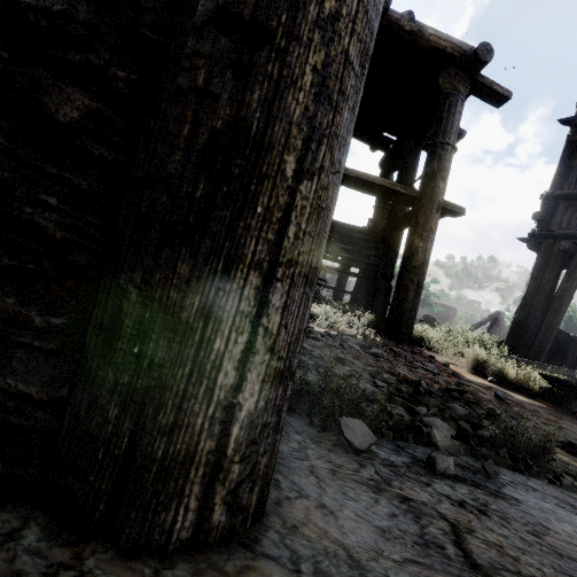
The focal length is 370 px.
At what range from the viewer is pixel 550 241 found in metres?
7.82

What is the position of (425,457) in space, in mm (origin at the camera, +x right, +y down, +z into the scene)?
(704, 870, 1948)

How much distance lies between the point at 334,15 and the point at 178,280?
700mm

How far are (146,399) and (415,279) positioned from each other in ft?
18.9

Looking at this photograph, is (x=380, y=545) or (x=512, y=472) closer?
(x=380, y=545)

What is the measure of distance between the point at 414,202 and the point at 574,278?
374cm

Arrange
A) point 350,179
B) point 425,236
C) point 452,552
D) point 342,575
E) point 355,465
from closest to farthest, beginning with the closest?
point 342,575 → point 452,552 → point 355,465 → point 425,236 → point 350,179

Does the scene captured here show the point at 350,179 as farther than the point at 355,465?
Yes

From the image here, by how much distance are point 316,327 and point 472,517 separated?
2978 mm

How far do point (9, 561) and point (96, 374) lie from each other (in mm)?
334

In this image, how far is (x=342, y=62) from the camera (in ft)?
2.78

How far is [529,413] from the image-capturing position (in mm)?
3086

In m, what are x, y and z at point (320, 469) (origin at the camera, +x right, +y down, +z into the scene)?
(0.12, 0.68, 1.42)

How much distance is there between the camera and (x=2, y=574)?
0.64m

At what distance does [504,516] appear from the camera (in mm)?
1419

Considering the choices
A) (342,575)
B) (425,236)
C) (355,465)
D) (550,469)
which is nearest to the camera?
(342,575)

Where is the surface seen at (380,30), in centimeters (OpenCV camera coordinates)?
(159, -450, 624)

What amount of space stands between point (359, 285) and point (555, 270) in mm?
4631

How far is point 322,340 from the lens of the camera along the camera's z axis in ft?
11.2

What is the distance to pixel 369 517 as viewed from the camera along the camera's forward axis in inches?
44.6

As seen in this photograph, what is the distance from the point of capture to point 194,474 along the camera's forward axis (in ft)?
2.44

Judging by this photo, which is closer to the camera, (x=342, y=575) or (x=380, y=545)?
(x=342, y=575)

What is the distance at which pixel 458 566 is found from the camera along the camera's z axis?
3.26 feet
